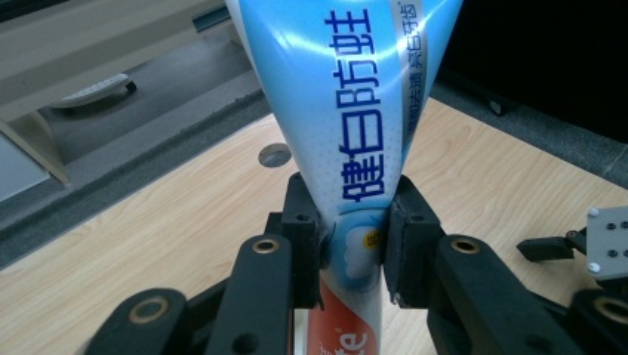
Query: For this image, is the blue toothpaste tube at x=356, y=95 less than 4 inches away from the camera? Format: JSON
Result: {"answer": true}
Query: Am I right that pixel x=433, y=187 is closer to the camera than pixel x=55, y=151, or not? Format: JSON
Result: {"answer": true}
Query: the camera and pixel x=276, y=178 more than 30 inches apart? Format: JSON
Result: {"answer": false}
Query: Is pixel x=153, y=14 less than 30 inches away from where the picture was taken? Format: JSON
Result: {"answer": false}
